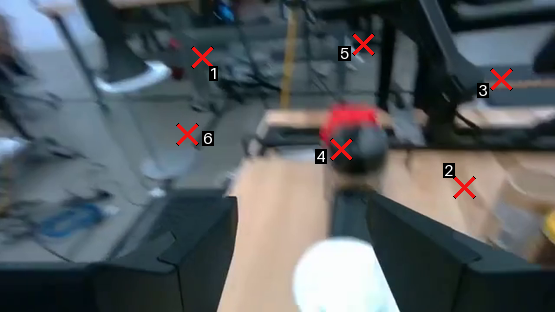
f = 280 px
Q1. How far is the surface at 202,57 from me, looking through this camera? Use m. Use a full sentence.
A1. The surface at 202,57 lies at roughly 2.48 m from the camera.

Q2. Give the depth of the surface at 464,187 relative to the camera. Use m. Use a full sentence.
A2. The surface at 464,187 sits 0.50 m from the camera.

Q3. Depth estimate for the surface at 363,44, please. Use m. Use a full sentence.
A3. In camera coordinates, the surface at 363,44 has a depth of 2.47 m.

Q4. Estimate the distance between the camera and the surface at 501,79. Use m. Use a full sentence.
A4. In this image, the depth of the surface at 501,79 is roughly 2.31 m.

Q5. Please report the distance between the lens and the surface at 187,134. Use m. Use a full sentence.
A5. The depth of the surface at 187,134 is 2.39 m.

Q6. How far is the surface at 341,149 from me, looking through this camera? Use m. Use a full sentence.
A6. Along the camera's viewing axis, the surface at 341,149 is 0.20 m out.

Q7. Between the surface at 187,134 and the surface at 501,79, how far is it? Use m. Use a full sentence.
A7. The distance separating the surface at 501,79 and the surface at 187,134 is roughly 2.67 m.

